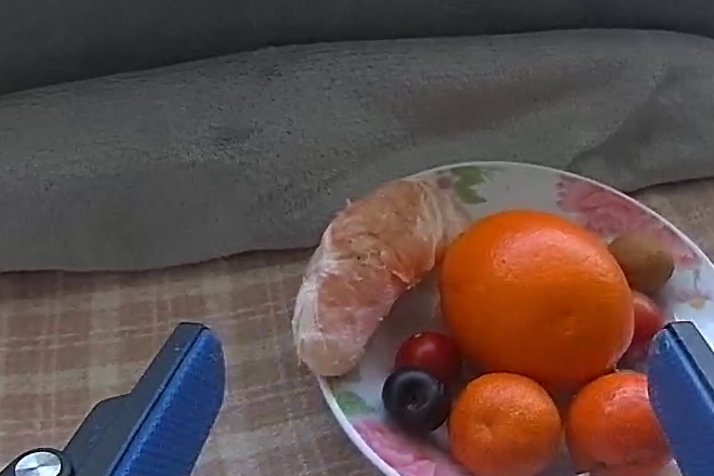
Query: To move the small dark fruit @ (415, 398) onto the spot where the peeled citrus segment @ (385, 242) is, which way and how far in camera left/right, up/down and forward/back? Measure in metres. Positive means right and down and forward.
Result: [-0.011, -0.050, 0.024]
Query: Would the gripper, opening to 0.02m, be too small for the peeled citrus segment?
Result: Yes.
